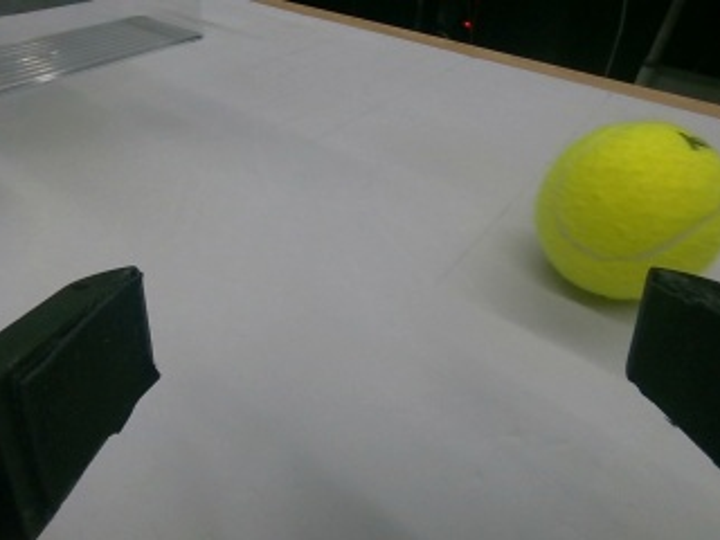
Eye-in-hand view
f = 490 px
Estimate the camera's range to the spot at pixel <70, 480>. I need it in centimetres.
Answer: 6.5
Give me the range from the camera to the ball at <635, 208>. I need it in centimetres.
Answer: 15.8
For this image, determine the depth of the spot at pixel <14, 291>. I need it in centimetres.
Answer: 18.2
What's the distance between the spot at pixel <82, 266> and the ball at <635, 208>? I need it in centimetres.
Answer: 20.5
